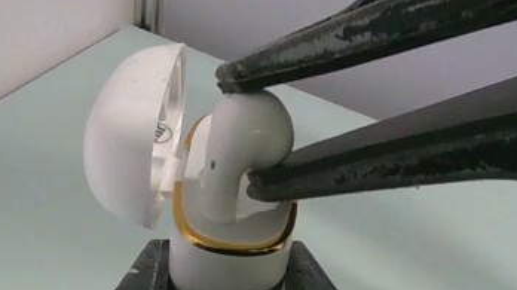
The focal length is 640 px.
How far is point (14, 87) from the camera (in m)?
0.743
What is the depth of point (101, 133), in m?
0.108
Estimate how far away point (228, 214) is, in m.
0.113
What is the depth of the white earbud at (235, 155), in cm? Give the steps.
Actual span ≈ 1.2 cm
Edge pixels: (206, 150), (275, 164)
Span in pixels = sqrt((275 - 206)^2 + (164 - 150)^2) = 70 px
Depth = focal length * actual span / span in pixels = 640 * 1.2 / 70 = 11.0 cm
